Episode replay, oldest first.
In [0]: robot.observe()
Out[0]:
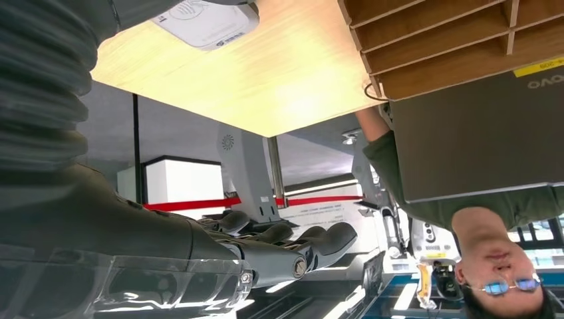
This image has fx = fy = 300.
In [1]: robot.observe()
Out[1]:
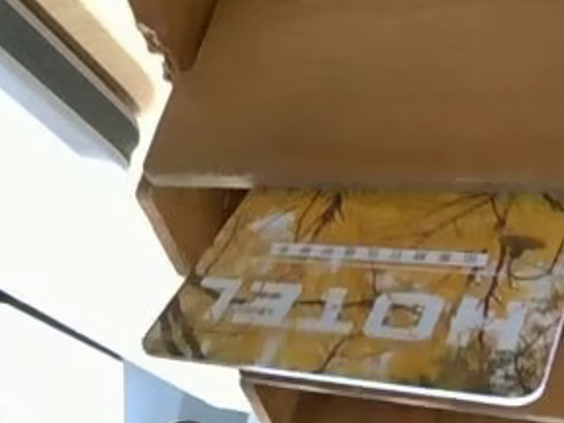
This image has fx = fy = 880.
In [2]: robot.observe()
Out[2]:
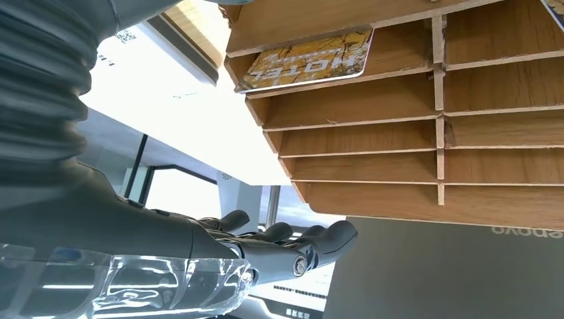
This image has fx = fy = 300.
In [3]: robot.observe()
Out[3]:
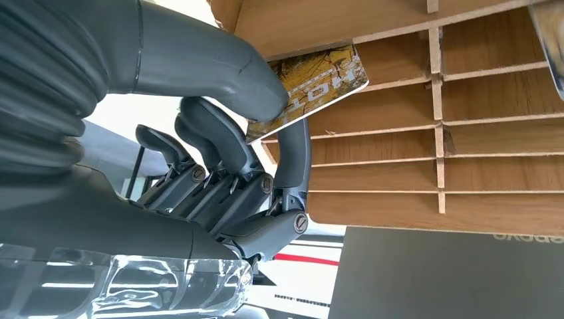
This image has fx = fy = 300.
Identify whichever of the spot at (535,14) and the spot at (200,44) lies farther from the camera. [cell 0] spot at (200,44)
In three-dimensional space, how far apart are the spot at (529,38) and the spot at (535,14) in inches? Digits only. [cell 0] 1.1
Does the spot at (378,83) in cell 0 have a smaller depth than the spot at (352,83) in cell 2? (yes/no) no
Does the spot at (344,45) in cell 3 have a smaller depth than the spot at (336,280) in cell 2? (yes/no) yes
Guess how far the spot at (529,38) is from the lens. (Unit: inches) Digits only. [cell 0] 8.5
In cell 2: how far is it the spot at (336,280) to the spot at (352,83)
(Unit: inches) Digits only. 8.5
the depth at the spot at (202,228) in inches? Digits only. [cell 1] 6.1
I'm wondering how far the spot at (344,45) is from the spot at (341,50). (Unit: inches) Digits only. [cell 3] 0.1
